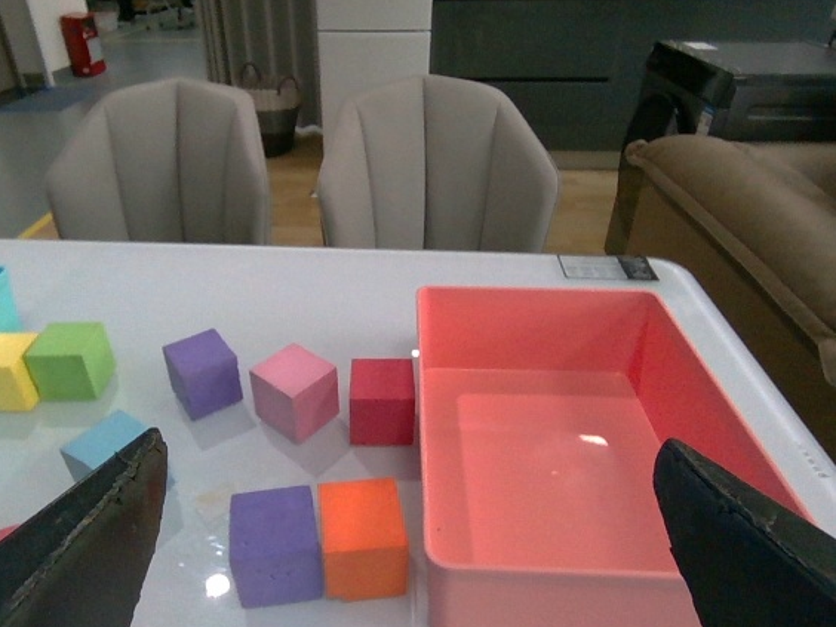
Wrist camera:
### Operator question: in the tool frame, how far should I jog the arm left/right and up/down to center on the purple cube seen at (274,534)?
7.0 centimeters left / 26.3 centimeters down

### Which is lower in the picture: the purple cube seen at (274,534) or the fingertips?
the purple cube seen at (274,534)

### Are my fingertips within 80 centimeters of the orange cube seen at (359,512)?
yep

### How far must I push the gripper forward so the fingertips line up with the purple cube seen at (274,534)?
approx. 20.5 centimeters

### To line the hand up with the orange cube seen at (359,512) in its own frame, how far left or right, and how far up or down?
1.1 centimeters left / 26.1 centimeters down

